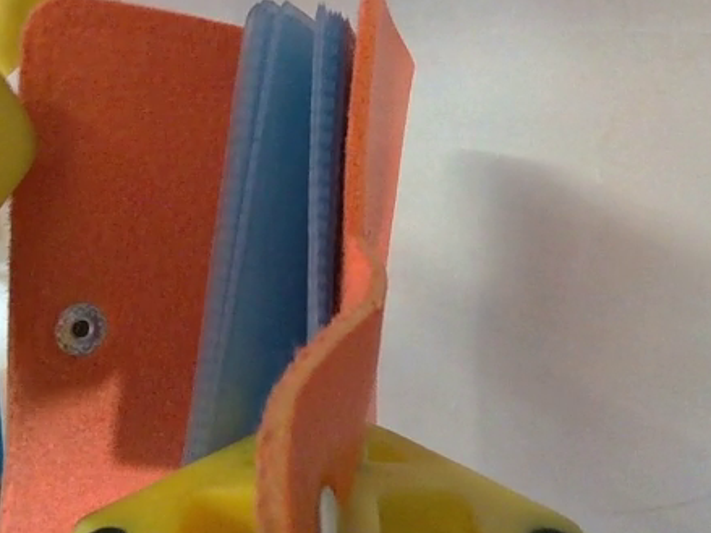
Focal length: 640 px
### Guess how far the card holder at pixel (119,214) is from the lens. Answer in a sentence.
The card holder at pixel (119,214) appears at a camera distance of 9.5 centimetres.

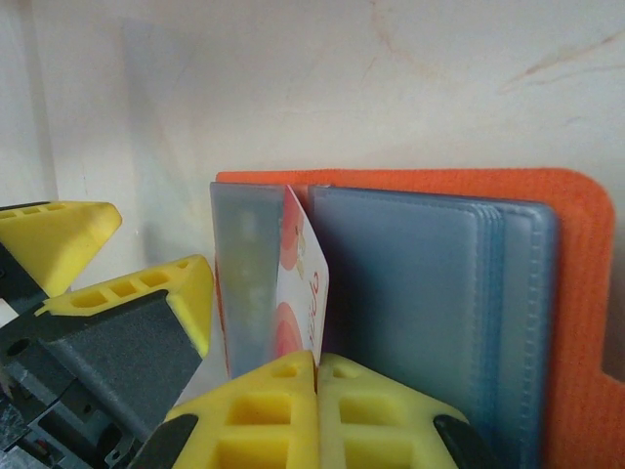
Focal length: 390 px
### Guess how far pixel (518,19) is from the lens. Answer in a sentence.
Pixel (518,19) appears at a camera distance of 7.2 centimetres.

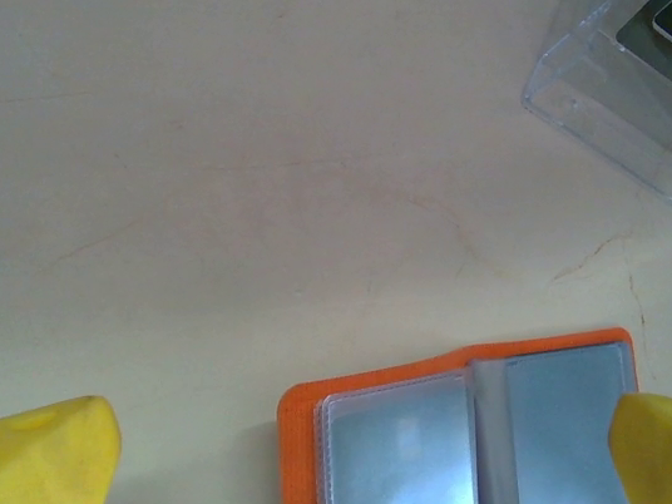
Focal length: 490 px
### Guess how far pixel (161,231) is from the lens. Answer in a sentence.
Pixel (161,231) appears at a camera distance of 15.1 centimetres.

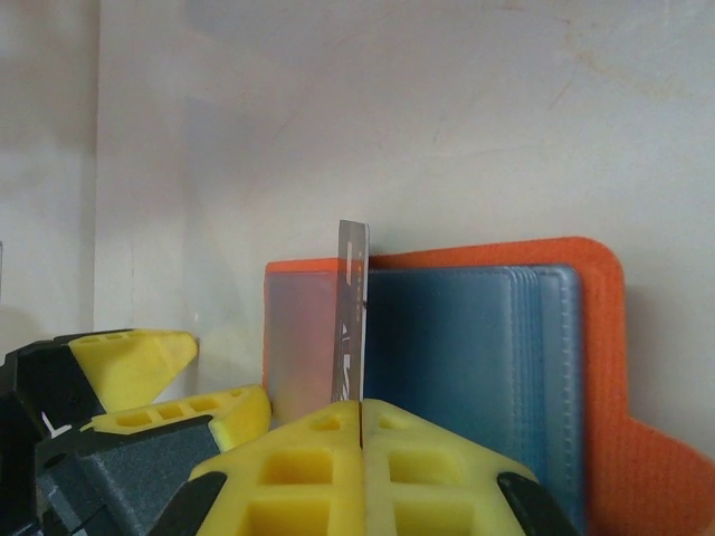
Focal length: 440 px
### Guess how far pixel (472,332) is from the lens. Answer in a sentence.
Pixel (472,332) appears at a camera distance of 10.1 centimetres.

